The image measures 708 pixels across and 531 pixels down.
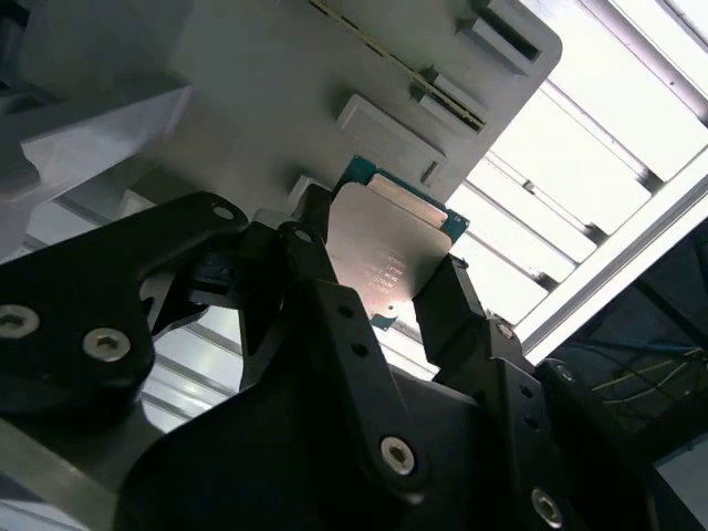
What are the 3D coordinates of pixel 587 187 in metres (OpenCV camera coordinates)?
(0.132, -0.043, 0.244)

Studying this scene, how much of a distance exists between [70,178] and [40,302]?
3.47 inches

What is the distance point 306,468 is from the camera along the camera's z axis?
0.06 meters

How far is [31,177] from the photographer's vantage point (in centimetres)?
10.3

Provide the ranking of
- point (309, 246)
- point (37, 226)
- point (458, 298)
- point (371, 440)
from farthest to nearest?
point (37, 226), point (458, 298), point (309, 246), point (371, 440)

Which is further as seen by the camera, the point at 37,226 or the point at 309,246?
the point at 37,226

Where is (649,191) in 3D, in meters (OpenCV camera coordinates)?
(0.169, -0.040, 0.245)

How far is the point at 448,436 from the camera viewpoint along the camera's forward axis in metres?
0.08

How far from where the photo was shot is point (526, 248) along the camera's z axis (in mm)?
263

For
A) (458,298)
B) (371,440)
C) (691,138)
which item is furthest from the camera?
(691,138)

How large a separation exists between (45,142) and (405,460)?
12.1cm

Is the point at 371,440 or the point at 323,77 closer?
the point at 371,440

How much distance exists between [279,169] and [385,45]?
81 mm

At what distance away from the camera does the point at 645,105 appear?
224 millimetres

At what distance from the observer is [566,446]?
97 millimetres

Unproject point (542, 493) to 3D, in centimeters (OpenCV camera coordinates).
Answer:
(3.0, 3.6, 6.7)

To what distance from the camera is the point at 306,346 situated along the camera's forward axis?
81mm

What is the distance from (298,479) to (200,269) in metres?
0.06

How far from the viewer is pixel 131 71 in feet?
0.69

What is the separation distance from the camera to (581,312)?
0.919 feet

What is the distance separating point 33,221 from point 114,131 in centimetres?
14.4

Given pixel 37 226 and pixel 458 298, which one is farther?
pixel 37 226

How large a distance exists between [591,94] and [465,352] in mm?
175
